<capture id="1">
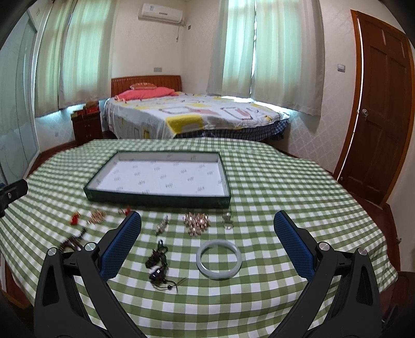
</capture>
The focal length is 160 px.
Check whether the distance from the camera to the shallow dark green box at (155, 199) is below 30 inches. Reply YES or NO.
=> YES.
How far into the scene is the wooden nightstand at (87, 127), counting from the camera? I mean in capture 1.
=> 68.7 inches.
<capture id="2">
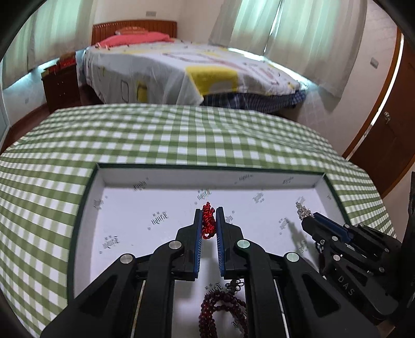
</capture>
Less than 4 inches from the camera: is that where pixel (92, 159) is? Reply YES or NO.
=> NO.
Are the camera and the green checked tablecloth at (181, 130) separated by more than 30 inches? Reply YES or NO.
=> NO.
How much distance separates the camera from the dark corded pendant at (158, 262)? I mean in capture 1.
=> 8.0 inches.
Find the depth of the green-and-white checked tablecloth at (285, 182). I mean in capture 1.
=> 16.6 inches.
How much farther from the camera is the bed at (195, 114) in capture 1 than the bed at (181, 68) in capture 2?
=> 19.6 inches.
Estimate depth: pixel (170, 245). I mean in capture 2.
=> 2.9 inches.
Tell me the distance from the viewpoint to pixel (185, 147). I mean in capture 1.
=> 22.4 inches.
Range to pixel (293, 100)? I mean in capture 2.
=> 44.7 inches.
